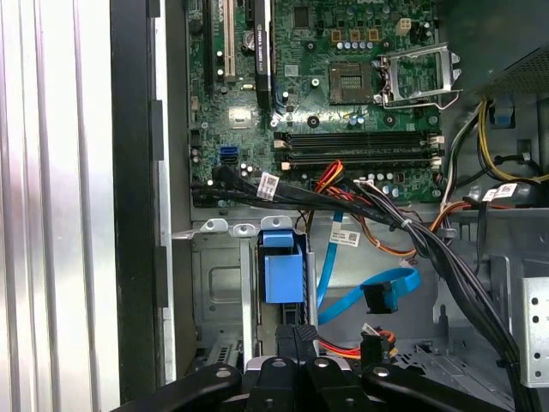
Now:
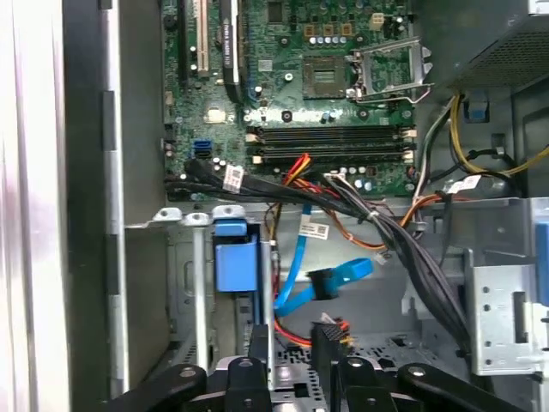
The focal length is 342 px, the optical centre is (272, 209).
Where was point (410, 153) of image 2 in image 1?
[439, 159]
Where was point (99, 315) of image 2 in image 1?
[149, 329]
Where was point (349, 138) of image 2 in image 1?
[376, 144]
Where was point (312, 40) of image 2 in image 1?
[339, 46]
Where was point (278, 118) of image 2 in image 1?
[304, 124]
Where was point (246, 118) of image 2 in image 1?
[273, 124]
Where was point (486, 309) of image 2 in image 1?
[535, 320]
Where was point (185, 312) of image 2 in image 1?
[210, 319]
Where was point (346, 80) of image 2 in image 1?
[373, 85]
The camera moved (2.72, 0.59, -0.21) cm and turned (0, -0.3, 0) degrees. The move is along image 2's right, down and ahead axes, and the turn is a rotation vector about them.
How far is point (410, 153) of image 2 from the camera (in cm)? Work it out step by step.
In image 1: (439, 159)
Lens distortion: small
With the camera's turn undone = (439, 159) rotated by (0, 0.3, 0) degrees = (441, 159)
Shift in x = 441 - 410 = 31 px
Pixels from centre = 441 - 272 = 169 px
Depth = (focal length * move right - pixels from centre * move ahead) / shift = (342 * 2.72 - 169 * (-0.21)) / 31 = (930.24 - (-35.49)) / 31 = 965.73 / 31 = 31.2 cm
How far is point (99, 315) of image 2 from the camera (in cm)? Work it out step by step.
In image 1: (149, 329)
Lens distortion: small
With the camera's turn undone = (149, 329) rotated by (0, 0.3, 0) degrees = (151, 329)
Shift in x = 151 - 99 = 52 px
Pixels from centre = 151 - 272 = -121 px
Depth = (focal length * move right - pixels from centre * move ahead) / shift = (342 * 2.72 - (-121) * (-0.21)) / 52 = (930.24 - 25.41) / 52 = 904.83 / 52 = 17.4 cm
